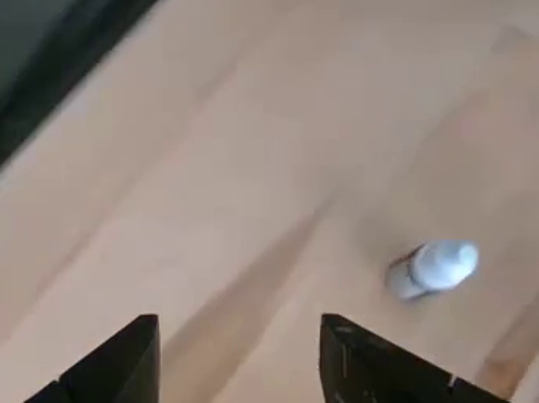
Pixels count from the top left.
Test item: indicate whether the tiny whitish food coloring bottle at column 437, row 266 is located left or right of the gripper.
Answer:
right
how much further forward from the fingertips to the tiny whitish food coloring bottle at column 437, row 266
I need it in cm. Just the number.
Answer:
6.8
